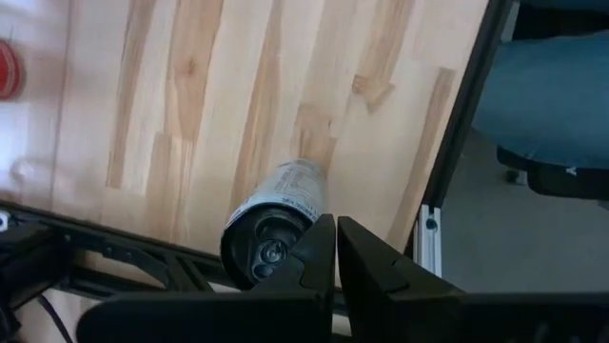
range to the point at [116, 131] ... 30.6 cm
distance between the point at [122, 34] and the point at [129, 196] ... 15.8 cm
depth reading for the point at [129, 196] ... 31.9 cm
